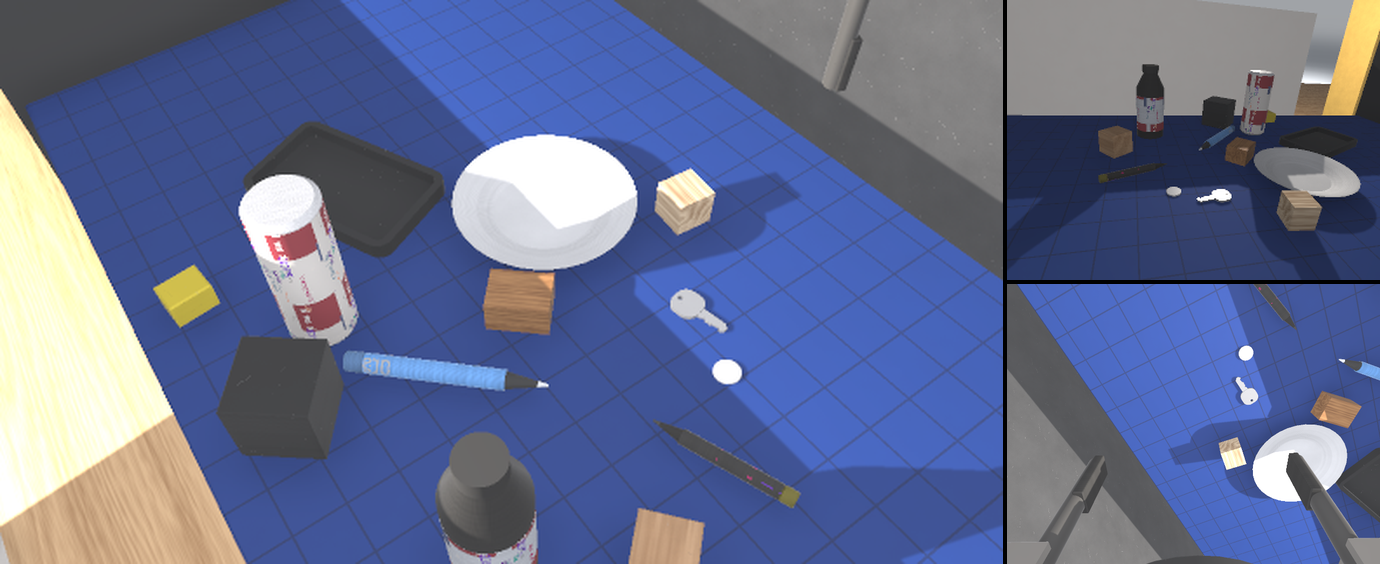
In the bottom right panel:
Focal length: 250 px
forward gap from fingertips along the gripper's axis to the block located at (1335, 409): 21.3 cm
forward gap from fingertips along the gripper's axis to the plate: 23.6 cm
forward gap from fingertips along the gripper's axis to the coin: 23.8 cm
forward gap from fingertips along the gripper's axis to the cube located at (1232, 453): 20.7 cm
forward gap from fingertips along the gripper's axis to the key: 23.6 cm
